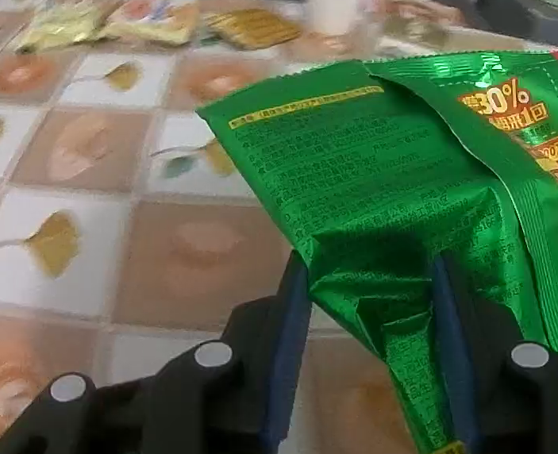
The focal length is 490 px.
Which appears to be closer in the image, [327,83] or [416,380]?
[416,380]

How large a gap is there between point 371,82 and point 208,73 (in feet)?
0.949

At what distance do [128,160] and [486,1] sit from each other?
1094 mm

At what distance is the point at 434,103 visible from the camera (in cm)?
14.0

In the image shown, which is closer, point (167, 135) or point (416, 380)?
point (416, 380)

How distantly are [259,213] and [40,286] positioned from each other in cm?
14.1

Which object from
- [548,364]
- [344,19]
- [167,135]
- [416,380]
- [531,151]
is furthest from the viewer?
[344,19]

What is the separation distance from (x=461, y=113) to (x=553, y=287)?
0.059 metres

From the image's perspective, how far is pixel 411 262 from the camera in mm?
119

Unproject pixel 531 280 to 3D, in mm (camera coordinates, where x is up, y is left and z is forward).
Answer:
(-16, -65, 115)

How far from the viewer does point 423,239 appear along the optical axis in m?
0.117

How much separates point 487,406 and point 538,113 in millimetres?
116

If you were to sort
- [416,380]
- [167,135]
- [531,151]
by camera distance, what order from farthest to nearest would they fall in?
[167,135]
[531,151]
[416,380]

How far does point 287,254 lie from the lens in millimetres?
282

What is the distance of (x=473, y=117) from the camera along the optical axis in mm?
137

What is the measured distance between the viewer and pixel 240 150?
13.6 cm

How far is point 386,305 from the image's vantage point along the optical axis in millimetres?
120

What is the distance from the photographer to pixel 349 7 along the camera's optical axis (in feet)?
1.483

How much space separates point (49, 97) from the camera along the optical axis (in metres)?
0.366

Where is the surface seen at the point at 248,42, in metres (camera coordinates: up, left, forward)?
(0.174, 0.033, 0.443)

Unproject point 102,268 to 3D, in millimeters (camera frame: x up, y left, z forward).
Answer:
(-26, 100, 263)

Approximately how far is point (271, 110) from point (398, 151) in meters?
0.040
